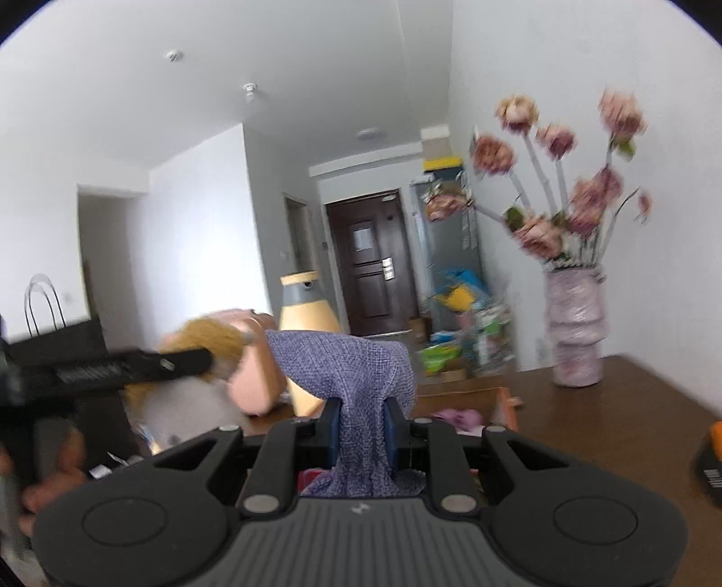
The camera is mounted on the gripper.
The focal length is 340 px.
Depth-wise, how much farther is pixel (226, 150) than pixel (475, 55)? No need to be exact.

144 cm

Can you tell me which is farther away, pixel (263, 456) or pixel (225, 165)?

pixel (225, 165)

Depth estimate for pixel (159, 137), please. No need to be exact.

235 cm

